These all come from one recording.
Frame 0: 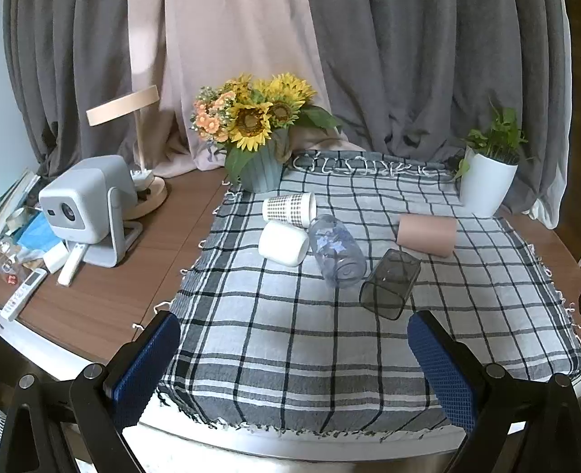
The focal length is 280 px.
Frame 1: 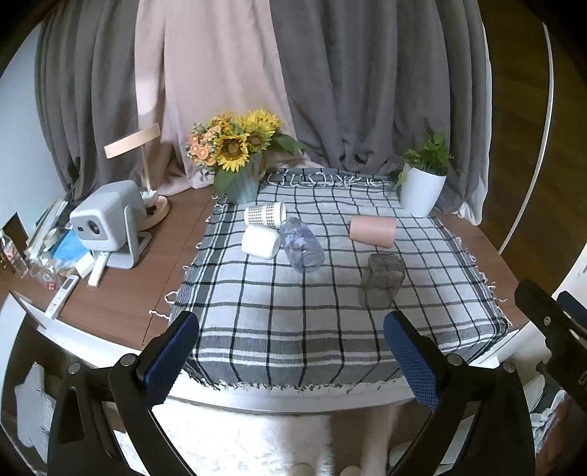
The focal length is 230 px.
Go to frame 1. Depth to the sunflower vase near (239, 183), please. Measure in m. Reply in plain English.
That's 0.619 m.

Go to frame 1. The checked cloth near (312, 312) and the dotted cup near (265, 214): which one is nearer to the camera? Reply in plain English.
That would be the checked cloth.

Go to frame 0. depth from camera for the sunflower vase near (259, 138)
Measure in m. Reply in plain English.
Looks like 0.493 m.

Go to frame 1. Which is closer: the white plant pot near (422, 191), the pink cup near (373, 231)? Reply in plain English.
The pink cup is nearer.

